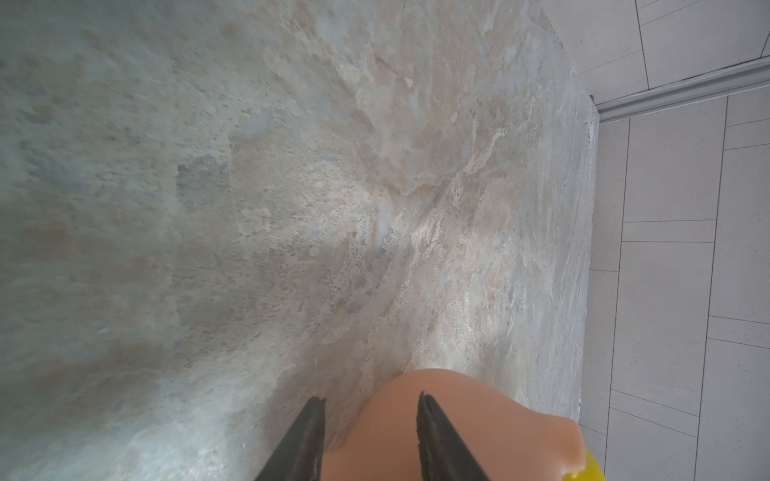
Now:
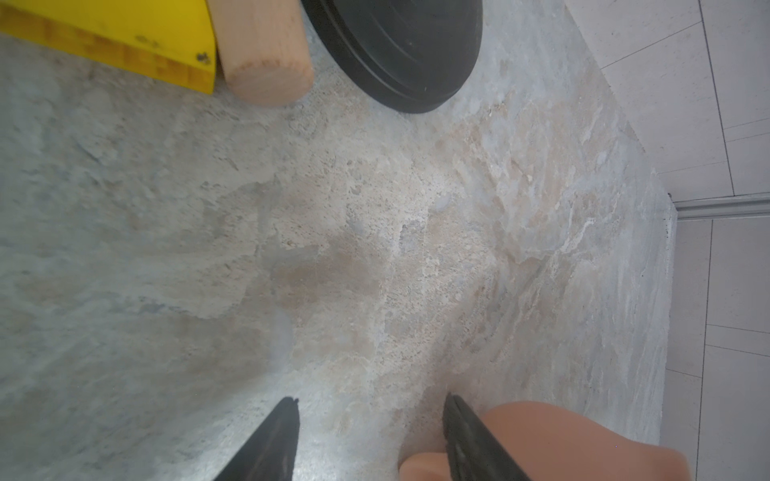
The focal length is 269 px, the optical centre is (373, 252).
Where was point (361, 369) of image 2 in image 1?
[146, 384]
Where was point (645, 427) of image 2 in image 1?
[571, 326]
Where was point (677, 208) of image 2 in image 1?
[599, 110]
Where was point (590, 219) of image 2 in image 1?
[500, 130]
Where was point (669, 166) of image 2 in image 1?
[588, 64]
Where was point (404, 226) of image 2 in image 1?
[183, 168]
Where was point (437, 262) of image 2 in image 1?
[265, 212]
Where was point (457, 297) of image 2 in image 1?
[314, 252]
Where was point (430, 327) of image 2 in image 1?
[272, 299]
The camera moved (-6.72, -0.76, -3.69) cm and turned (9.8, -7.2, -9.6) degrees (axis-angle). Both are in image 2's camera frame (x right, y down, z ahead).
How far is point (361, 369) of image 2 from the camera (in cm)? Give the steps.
Match in image 1: (146, 384)
Lens distortion: small, but non-square pixels can throw off triangulation
Estimated depth ≈ 13.0 cm
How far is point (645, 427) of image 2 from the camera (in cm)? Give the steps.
Match in image 1: (571, 326)
Lens distortion: small, but non-square pixels can throw off triangulation
Estimated depth ≈ 44.8 cm
